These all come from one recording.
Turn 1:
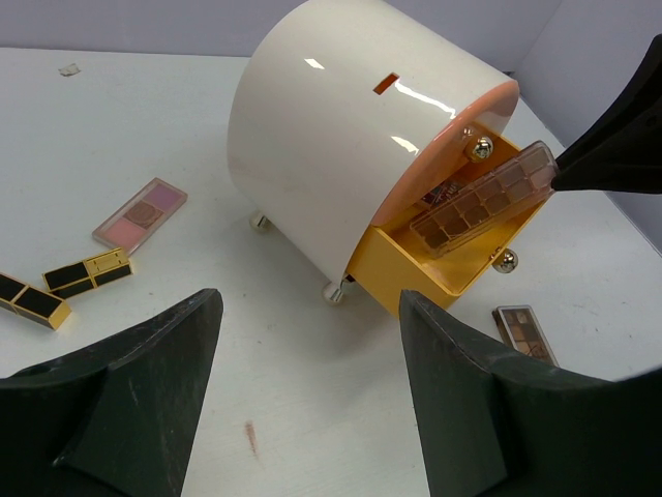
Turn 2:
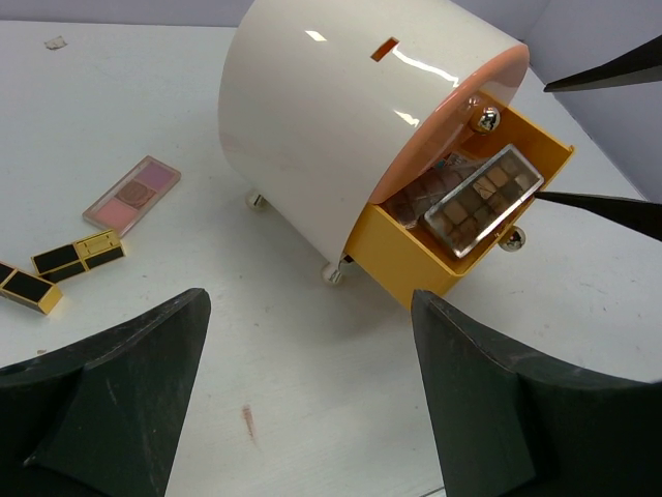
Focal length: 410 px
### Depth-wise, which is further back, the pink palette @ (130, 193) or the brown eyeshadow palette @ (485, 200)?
The pink palette.

